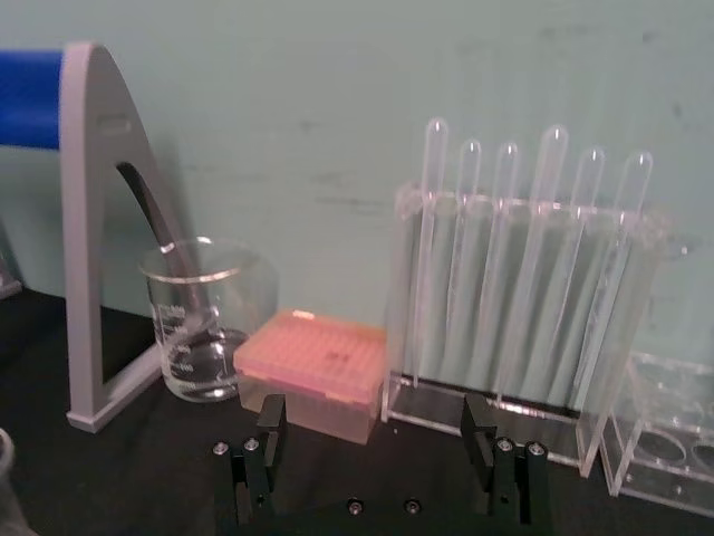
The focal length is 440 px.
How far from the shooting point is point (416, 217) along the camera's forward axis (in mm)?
346

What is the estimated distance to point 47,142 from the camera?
0.313 metres

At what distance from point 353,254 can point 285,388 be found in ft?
0.417

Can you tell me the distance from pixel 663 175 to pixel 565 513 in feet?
0.757

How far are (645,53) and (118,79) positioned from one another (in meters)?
0.352

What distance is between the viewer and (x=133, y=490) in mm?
292

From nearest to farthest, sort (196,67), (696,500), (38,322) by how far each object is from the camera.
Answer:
(696,500) → (196,67) → (38,322)

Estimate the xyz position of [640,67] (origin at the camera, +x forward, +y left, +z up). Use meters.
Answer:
(0.270, -0.178, 0.125)

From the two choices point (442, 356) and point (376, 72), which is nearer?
point (376, 72)

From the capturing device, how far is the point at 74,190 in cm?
30.4

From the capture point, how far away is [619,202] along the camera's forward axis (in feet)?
0.989

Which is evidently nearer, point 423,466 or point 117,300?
point 423,466

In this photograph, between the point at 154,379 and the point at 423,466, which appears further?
the point at 154,379

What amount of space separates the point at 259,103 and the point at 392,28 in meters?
0.123

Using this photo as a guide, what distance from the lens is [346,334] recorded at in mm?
380

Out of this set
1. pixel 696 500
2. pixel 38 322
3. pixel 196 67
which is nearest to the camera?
pixel 696 500

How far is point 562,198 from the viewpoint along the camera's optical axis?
0.313 meters

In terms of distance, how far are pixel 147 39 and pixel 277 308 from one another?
0.872 ft

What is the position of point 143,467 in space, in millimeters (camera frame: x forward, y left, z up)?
(309, 150, -141)

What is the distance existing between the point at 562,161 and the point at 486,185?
0.053m

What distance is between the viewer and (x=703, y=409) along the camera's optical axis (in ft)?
0.981

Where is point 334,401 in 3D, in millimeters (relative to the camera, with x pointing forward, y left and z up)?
(326, 15, -99)

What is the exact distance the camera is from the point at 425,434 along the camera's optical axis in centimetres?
34.4
